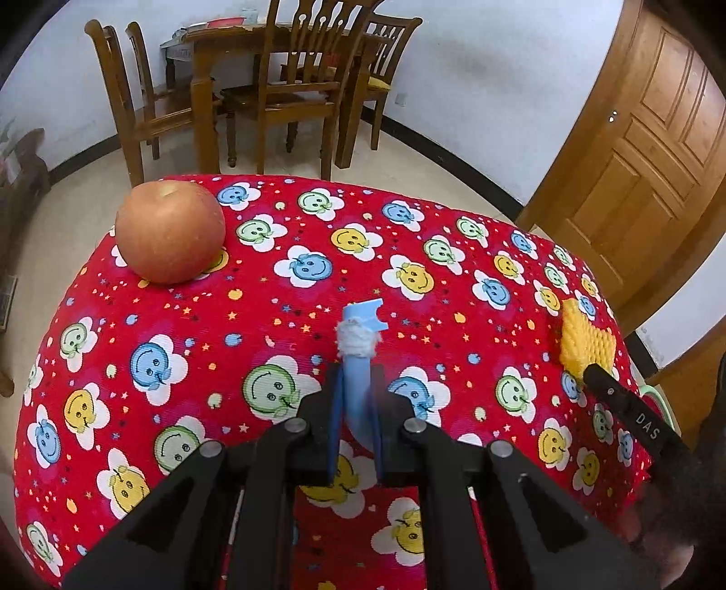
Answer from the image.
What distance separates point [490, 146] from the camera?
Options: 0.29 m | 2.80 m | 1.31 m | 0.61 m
1.31 m
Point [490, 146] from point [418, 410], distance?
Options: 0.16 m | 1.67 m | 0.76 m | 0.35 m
1.67 m
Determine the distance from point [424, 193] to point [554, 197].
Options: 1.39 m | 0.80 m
0.80 m
